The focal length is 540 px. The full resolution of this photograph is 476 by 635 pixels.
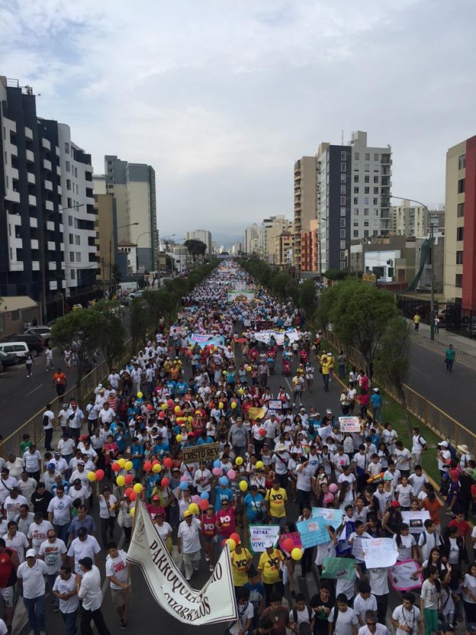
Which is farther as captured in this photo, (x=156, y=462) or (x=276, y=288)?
(x=276, y=288)

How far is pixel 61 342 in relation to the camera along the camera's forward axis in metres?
20.9

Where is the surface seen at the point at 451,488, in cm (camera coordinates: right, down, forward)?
(419, 335, 1067)

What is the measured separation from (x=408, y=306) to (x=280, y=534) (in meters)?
42.2

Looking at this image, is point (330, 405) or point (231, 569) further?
point (330, 405)

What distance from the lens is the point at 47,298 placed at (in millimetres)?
55719

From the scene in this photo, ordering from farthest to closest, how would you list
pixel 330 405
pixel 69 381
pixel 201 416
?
pixel 69 381 > pixel 330 405 > pixel 201 416

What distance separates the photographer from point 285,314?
4172 cm

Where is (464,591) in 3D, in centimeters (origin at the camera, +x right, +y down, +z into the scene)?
(298, 360, 715)

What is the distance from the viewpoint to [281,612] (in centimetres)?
637

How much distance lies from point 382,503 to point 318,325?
29.1 meters

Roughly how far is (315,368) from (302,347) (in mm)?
1262

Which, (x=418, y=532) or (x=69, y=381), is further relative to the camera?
(x=69, y=381)

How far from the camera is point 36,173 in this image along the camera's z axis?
54.5m

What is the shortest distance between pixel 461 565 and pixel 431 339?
99.3ft

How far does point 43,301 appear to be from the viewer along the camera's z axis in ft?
120

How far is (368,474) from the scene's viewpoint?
37.0ft

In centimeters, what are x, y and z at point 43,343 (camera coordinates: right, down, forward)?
(-1273, 171, 3562)

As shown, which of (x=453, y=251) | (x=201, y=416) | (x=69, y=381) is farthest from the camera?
(x=453, y=251)

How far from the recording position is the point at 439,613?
7.10 meters

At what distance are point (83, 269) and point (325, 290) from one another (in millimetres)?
43948

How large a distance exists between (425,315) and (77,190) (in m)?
44.6

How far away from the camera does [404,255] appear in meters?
64.9
